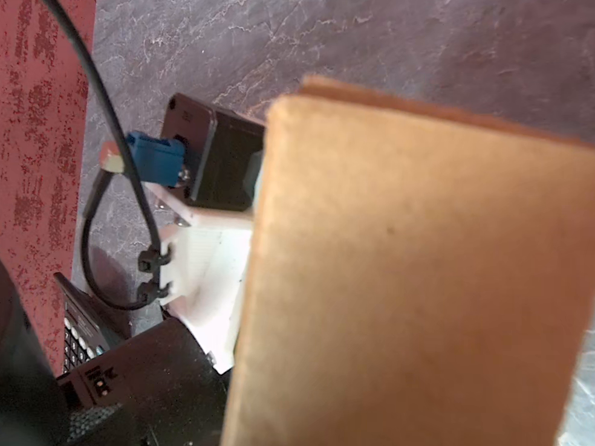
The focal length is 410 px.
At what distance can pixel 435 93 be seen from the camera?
0.793 feet

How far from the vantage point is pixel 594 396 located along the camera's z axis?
0.604 feet

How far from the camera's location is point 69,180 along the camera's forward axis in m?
0.617

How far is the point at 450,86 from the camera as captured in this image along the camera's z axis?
0.235 metres

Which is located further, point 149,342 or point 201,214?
point 149,342

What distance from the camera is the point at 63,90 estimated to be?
0.595 m

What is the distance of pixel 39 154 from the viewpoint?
0.587m

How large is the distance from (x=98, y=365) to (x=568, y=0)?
0.881ft

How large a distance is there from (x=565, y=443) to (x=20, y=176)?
64.4cm

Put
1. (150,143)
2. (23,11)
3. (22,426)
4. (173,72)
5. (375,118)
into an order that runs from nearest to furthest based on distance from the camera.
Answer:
(375,118) → (22,426) → (150,143) → (173,72) → (23,11)

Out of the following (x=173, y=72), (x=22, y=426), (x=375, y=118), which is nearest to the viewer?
(x=375, y=118)

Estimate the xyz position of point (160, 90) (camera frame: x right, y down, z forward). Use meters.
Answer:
(-0.139, -0.129, 0.443)

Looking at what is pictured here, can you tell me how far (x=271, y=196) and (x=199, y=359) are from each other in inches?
5.46

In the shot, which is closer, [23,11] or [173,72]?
[173,72]

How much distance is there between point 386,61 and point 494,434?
0.252 meters

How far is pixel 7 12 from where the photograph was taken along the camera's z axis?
53.9 cm

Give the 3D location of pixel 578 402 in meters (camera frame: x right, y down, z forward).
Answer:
(0.140, 0.084, 0.188)

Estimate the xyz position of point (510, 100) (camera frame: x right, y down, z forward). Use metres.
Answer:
(0.118, -0.063, 0.213)

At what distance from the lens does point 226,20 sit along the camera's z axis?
0.375m

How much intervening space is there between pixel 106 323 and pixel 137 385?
1.051 ft

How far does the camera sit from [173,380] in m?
0.165

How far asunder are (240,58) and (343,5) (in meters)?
0.109

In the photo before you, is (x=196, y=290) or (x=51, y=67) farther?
(x=51, y=67)
